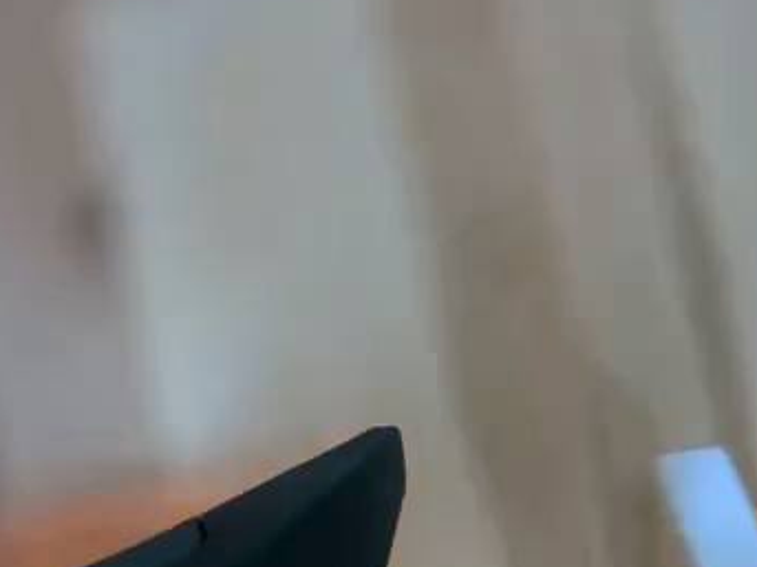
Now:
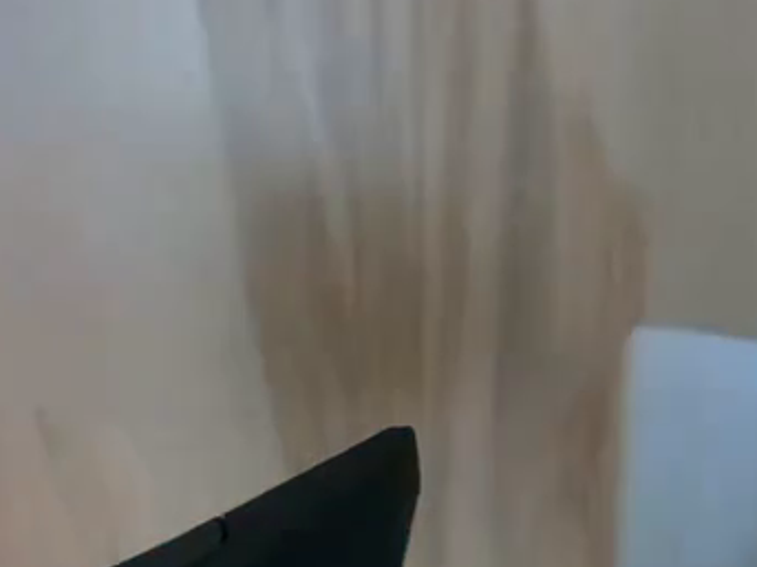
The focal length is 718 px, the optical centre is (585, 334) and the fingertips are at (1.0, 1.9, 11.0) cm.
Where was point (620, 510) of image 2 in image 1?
[682, 539]
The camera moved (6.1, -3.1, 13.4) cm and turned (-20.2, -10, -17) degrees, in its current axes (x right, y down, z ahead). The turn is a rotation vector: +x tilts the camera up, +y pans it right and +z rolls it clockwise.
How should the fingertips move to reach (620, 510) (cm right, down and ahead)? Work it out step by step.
Match in image 1: (682, 539)
Lens distortion: small
Corrected for the turn = (682, 539) rotated by (20.2, 10, 17) degrees = (779, 324)
Disparity in y = 324 - 510 = -186 px
Pixels from centre = 324 - 334 = -10 px
Depth = (focal length * move down - pixels from centre * move ahead) / disparity = (718 * (-3.1) - (-10) * 13.4) / (-186) = (-2225.8 - (-134)) / (-186) = -2091.8 / (-186) = 11.2 cm
Right of the camera = (x - centre x) * depth / focal length = (620 - 585) * 11.2 / 718 = 0.5 cm
Down from the camera = (y - centre y) * depth / focal length = (510 - 334) * 11.2 / 718 = 2.7 cm
From the fingertips = (right, down, depth) - fingertips = (0.5, 2.7, 11.2) - (1.0, 1.9, 11.0) = (-0.5, 0.8, 0.2) cm
Would the fingertips close on that exact spot? yes
